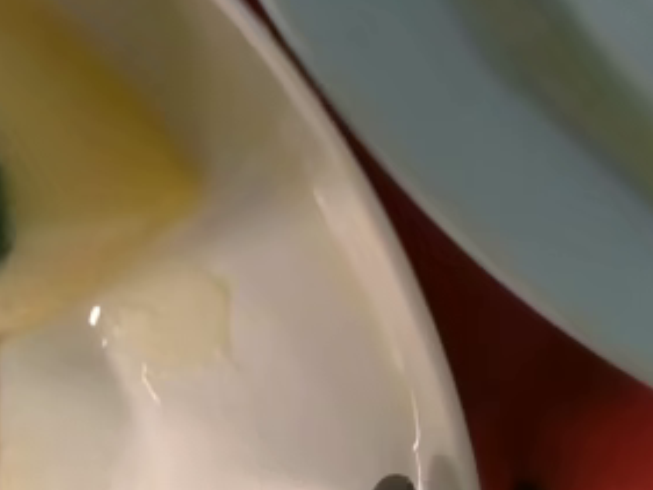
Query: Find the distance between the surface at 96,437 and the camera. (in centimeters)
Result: 11.0
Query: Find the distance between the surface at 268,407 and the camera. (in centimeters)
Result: 9.8
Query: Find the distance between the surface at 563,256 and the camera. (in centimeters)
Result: 7.1
